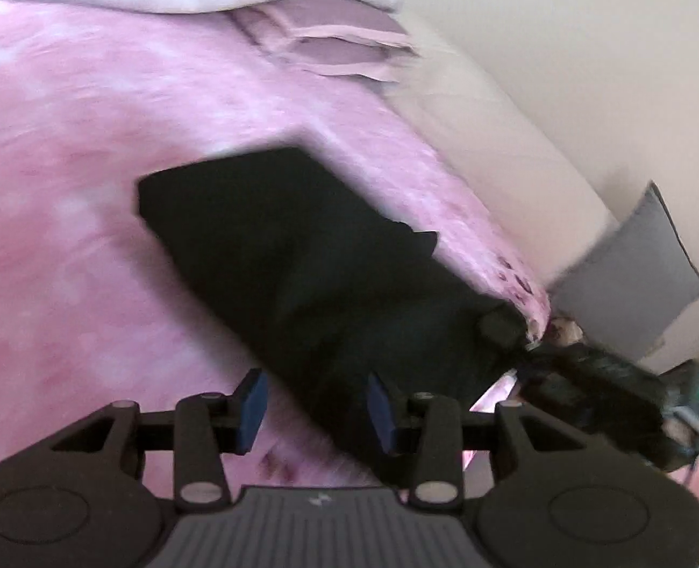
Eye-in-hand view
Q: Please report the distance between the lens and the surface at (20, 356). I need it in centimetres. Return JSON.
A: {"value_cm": 17.0}
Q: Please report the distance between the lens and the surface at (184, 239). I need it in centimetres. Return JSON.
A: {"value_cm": 21.2}
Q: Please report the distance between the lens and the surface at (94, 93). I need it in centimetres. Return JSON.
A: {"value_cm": 35.1}
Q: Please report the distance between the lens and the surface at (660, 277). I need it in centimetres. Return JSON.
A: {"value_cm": 80.9}
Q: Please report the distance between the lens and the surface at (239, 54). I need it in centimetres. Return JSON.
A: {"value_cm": 66.3}
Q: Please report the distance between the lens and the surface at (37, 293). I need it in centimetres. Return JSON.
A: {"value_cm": 20.0}
